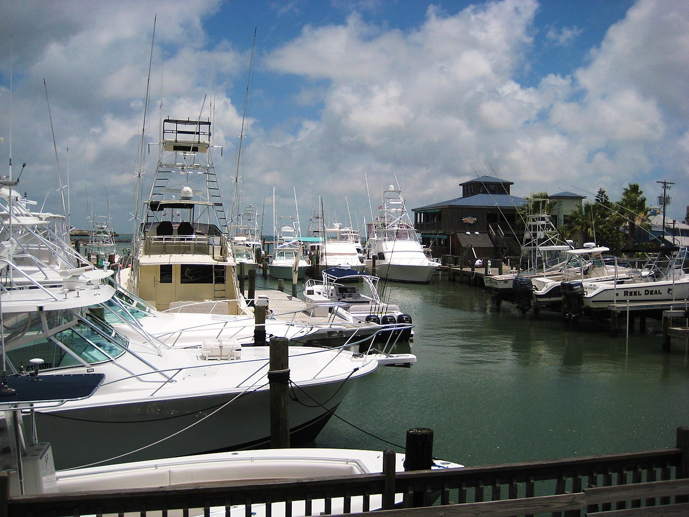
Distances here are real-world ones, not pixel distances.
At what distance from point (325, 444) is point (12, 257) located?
21.7 feet

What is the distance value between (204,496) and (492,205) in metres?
62.1

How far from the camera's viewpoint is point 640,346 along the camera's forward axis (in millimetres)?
21734

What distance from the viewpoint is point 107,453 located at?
27.3 feet

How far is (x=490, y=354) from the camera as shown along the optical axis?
20438 millimetres

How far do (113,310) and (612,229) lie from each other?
45.1 metres

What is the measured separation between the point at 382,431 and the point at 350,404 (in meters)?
1.93

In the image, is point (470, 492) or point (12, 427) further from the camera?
point (470, 492)

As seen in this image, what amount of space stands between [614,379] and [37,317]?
1574 cm

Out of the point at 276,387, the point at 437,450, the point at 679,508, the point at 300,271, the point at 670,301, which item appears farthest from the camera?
the point at 300,271

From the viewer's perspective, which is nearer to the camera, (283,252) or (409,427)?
(409,427)

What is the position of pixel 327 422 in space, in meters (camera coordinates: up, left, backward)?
(-3.25, 0.35, -11.02)

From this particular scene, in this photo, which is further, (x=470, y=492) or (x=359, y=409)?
(x=359, y=409)

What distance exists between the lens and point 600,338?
2359cm

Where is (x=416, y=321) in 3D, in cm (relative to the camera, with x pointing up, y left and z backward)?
(-315, -360, -2766)

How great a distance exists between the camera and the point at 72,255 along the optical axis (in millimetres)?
11477

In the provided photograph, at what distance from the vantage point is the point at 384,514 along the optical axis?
4.34 m

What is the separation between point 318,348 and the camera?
37.3ft

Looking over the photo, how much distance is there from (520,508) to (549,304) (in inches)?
1017

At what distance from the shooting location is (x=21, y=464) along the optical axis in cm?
491

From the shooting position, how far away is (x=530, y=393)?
15242 mm

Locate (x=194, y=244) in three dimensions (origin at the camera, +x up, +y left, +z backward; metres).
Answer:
(0.48, 5.09, -18.80)

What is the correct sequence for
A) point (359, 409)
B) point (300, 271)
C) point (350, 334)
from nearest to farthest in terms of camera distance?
point (359, 409)
point (350, 334)
point (300, 271)
